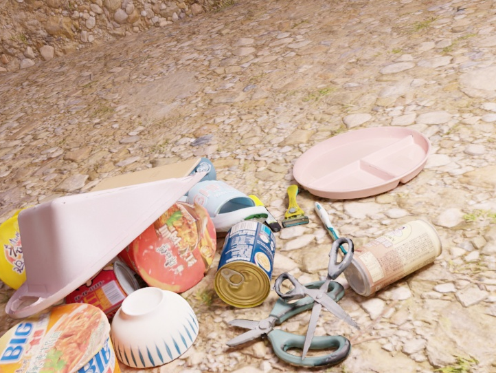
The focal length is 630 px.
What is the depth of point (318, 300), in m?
0.749
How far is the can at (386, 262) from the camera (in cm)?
79.7
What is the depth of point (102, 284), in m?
0.864
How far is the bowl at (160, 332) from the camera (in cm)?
82.8
